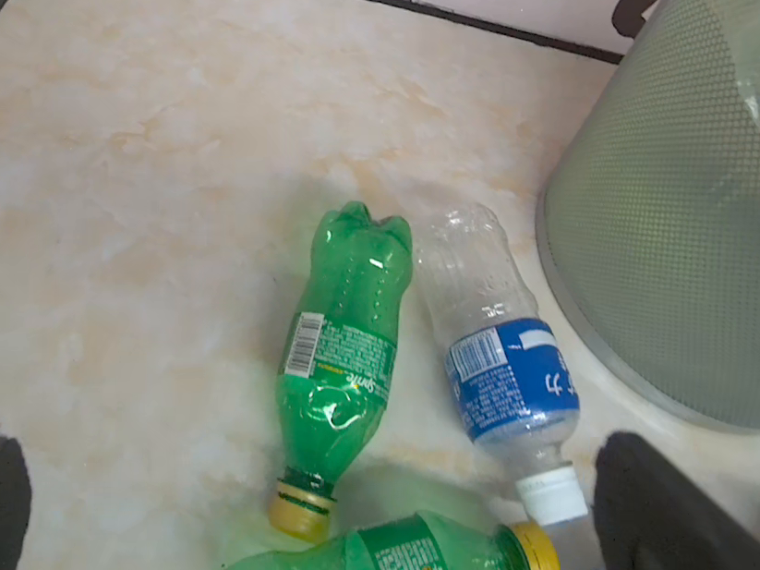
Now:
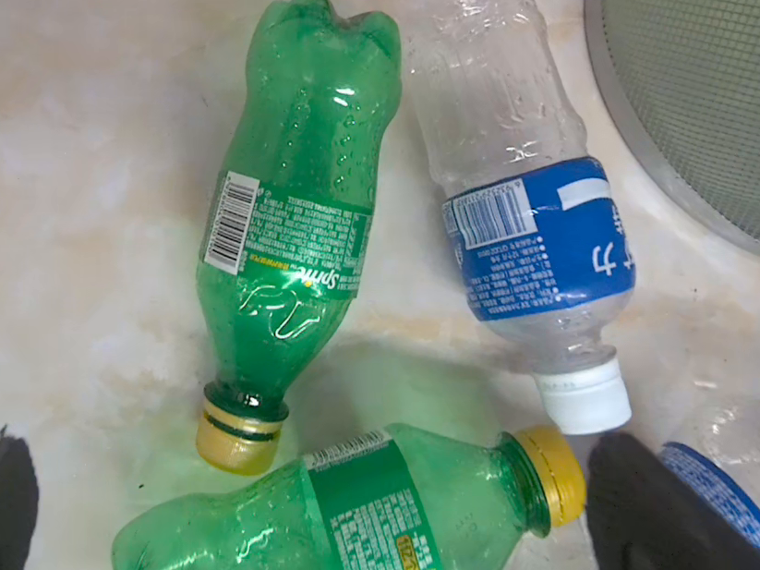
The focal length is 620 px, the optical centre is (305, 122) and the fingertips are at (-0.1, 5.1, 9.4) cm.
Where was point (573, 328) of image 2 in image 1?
[539, 436]
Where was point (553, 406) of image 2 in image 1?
[531, 504]
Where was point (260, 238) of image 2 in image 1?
[324, 352]
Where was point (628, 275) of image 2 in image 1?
[573, 398]
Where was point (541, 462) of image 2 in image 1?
[526, 542]
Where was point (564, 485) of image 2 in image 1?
[544, 561]
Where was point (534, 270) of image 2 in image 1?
[507, 389]
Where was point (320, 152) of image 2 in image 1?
[361, 299]
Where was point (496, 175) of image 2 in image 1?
[478, 327]
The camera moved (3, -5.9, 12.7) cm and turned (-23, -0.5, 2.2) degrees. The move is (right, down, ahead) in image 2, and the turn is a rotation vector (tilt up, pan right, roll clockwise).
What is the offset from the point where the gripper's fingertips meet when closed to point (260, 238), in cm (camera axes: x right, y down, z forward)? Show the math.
Same point in image 1: (324, 352)
Lens distortion: small, but non-square pixels can throw off triangulation
Depth by eye ≈ 20.9 cm
Right of the camera ≈ -1.5 cm
Down from the camera ≈ 3.7 cm
From the fingertips = (right, down, depth) − fingertips = (-1.5, 3.7, 20.9) − (-0.1, 5.1, 9.4) = (-1.4, -1.4, 11.5) cm
Between the fingers? no
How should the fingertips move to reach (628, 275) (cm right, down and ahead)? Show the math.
Same point in image 1: (573, 398)
Lens distortion: small, but non-square pixels can throw off triangulation
Depth by eye ≈ 22.2 cm
Right of the camera ≈ 11.6 cm
Down from the camera ≈ 5.1 cm
From the fingertips = (right, down, depth) − fingertips = (11.6, 5.1, 22.2) − (-0.1, 5.1, 9.4) = (11.7, 0.0, 12.8) cm
Between the fingers? no
